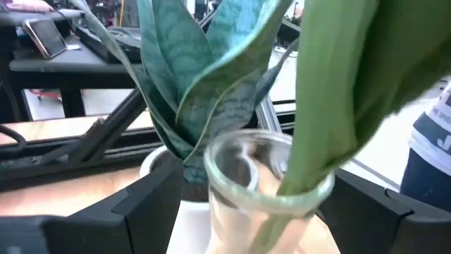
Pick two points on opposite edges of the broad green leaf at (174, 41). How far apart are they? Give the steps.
Real span ~ 2.8 cm
Endpoints: (160, 49), (201, 29)
Apparent span = sqrt((201 - 160)**2 + (49 - 29)**2) = 46 px
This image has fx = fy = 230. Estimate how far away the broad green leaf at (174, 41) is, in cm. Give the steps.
Distance = focal length * real span / apparent span = 230 * 2.8 / 46 = 14.0 cm
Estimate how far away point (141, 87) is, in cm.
13.9
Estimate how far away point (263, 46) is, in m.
0.105
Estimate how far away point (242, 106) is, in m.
0.134
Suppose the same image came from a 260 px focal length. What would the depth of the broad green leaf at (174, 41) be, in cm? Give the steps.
Distance = focal length * real span / apparent span = 260 * 2.8 / 46 = 15.8 cm
